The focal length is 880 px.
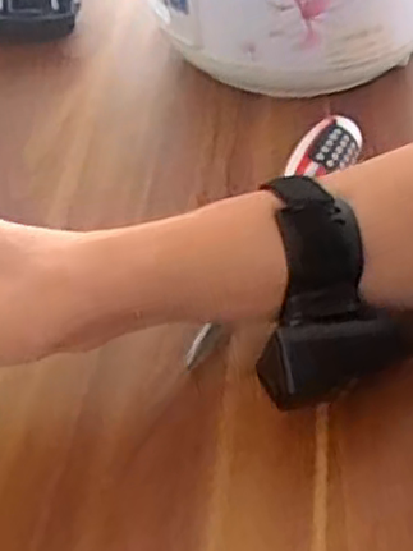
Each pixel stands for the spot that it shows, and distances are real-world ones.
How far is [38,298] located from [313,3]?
26.5 cm

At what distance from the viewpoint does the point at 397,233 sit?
40.4 cm

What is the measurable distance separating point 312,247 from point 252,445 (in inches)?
3.83

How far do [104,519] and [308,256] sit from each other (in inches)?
5.78

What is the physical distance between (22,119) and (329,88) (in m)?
0.206

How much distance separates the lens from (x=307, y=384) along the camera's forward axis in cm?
38.7

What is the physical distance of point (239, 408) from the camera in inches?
16.84

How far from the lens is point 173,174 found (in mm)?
550

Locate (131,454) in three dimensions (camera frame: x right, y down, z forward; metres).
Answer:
(-0.034, 0.082, 0.423)

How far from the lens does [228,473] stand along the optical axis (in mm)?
410

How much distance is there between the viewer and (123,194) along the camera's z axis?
0.548m

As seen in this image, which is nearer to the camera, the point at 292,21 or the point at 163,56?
the point at 292,21

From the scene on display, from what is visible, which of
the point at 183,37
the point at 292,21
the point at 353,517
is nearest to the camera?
the point at 353,517

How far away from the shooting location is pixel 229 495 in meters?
0.404

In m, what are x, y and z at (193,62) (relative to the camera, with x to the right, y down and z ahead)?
(-0.009, -0.148, 0.604)

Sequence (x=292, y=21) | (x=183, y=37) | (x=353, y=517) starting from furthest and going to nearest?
(x=183, y=37) → (x=292, y=21) → (x=353, y=517)

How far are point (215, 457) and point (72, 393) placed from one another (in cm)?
7.5

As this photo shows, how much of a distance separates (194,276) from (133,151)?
0.200m

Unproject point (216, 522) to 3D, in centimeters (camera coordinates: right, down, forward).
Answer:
(0.5, 10.7, 39.6)

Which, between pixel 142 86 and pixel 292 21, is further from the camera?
pixel 142 86

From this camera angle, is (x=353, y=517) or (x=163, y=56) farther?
(x=163, y=56)

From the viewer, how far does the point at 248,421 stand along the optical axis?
1.388ft

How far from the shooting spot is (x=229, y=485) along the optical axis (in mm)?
406
